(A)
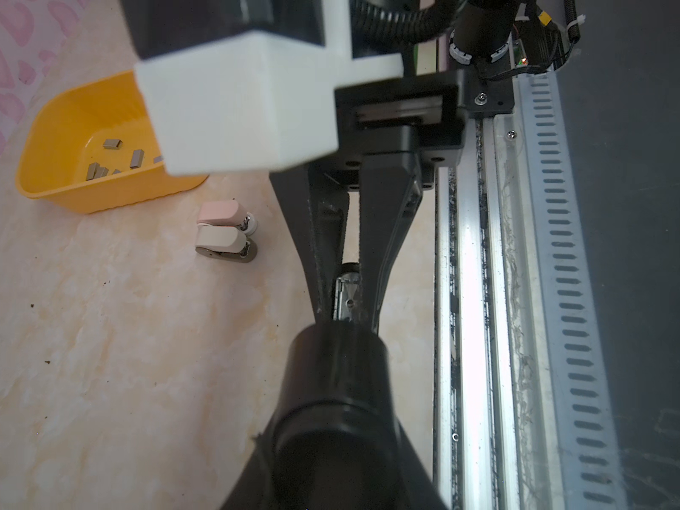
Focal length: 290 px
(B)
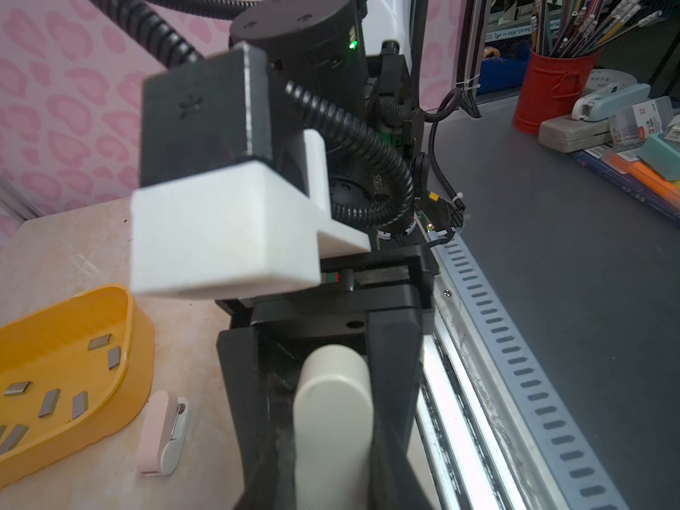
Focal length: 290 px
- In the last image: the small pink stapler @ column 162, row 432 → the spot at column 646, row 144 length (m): 0.67
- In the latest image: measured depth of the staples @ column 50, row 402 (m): 0.32
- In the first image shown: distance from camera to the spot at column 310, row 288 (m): 0.14
